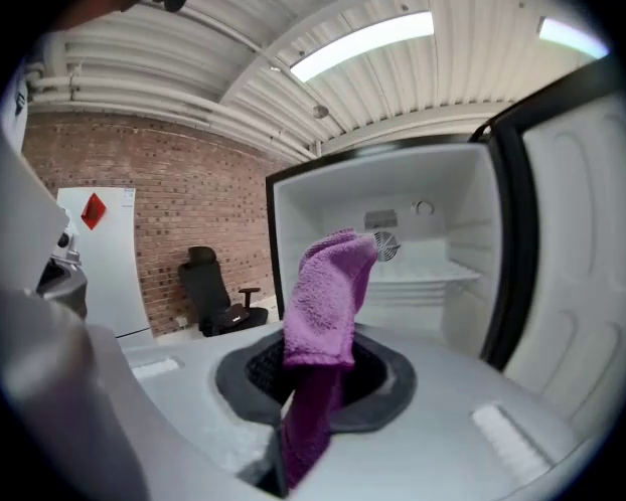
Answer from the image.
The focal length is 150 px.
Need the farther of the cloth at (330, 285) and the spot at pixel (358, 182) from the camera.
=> The spot at pixel (358, 182).
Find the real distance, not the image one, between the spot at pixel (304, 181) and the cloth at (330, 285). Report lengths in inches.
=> 9.1 inches.
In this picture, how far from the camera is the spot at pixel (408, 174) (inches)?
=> 9.2 inches.
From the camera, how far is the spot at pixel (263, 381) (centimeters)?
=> 6.2 centimeters.
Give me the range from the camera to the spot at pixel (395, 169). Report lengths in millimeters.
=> 217 millimeters.
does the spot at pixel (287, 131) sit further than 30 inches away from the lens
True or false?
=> True.
